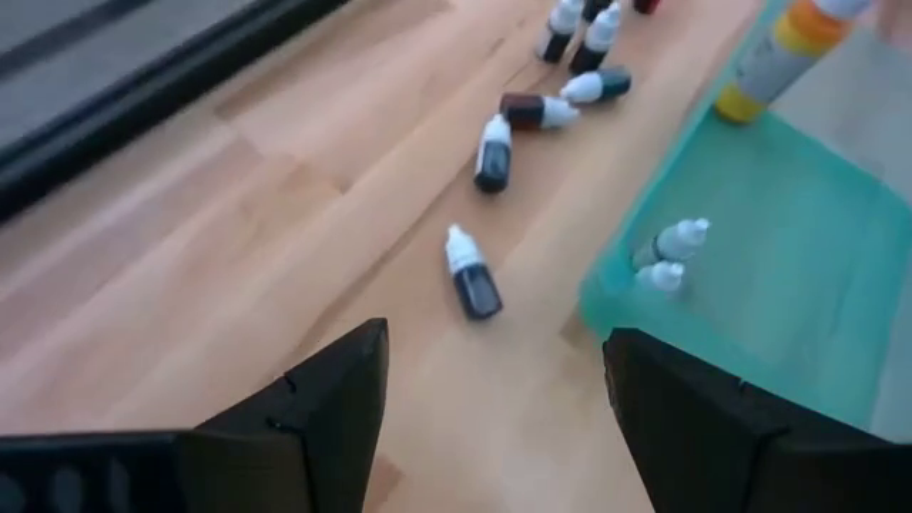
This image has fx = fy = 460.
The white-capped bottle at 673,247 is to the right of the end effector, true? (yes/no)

yes

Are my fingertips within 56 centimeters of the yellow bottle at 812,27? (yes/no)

yes

